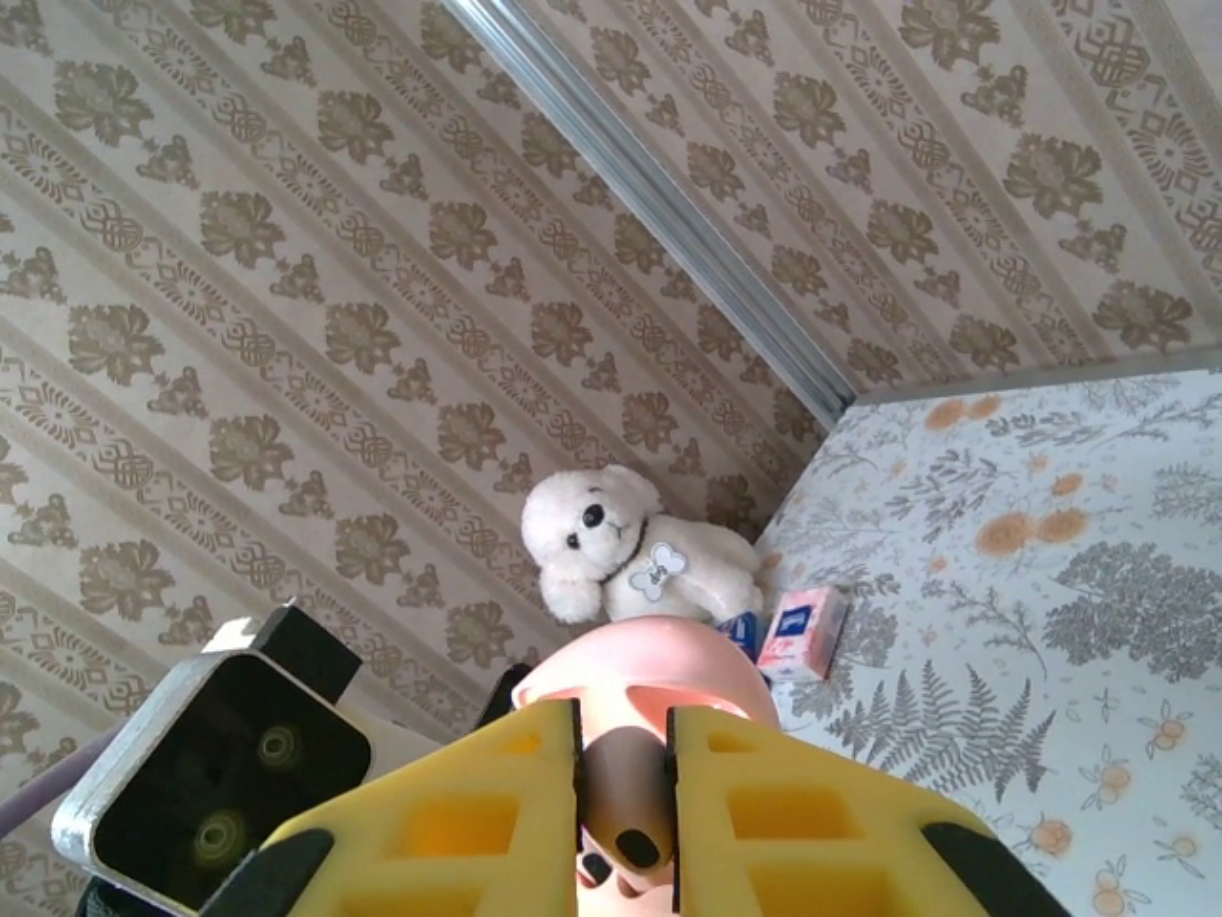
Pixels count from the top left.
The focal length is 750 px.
Q: Checking: how far is the teddy bear @ (604, 545) from the pink-and-white box @ (804, 631)?
A. 13.1 cm
B. 26.7 cm
C. 38.2 cm
D. 18.7 cm
A: D
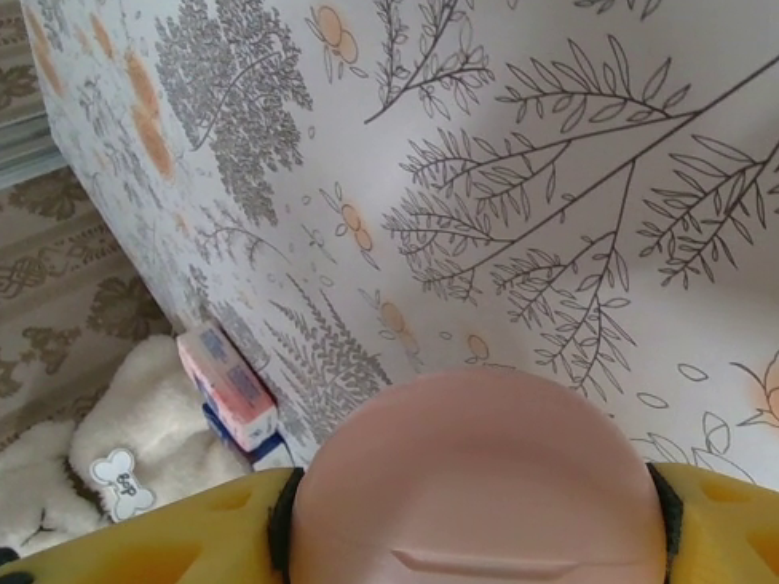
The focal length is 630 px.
Q: Checking: how far is the pink box @ (230, 386) from the pale pink charging case @ (474, 506)?
A. 73.5 cm
B. 35.2 cm
A: B
